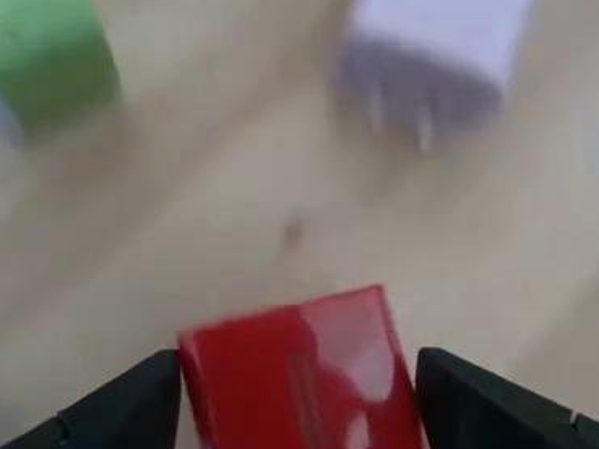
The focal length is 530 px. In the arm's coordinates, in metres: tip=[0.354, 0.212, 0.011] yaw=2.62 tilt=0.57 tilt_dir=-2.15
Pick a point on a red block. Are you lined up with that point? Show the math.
Red block: at (299, 388)
Spot straight below the gripper: (306, 371)
Gap right in the picture ≈ -0.002 m
Gap up in the picture ≈ -0.004 m
Picture right, in the arm's axes = (cos(yaw), sin(yaw)) = (cos(2.62), sin(2.62)) = (-0.867, 0.498)
Picture up, in the arm's axes = (-sin(yaw), cos(yaw)) = (-0.498, -0.867)
Move = gap right × picture right + gap up × picture up = -0.002 × (-0.867, 0.498) + (-0.004) × (-0.498, -0.867) = (0.004, 0.002) m
New position = tip + move = (0.354, 0.212) + (0.004, 0.002) = (0.358, 0.214) m
Length of the move = √(0.004² + 0.002²) = 0.004 m
Lined up (within 0.02 m)? 0.004 < 0.02, so yes
